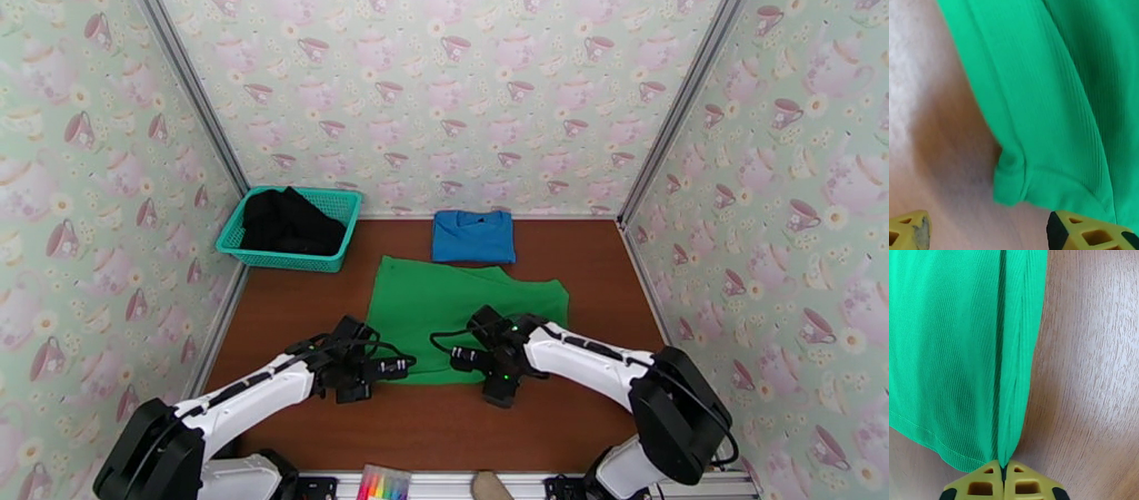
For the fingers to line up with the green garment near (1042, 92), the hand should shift 1.9 centimetres to the right.
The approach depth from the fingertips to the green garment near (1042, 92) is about 3.2 centimetres.
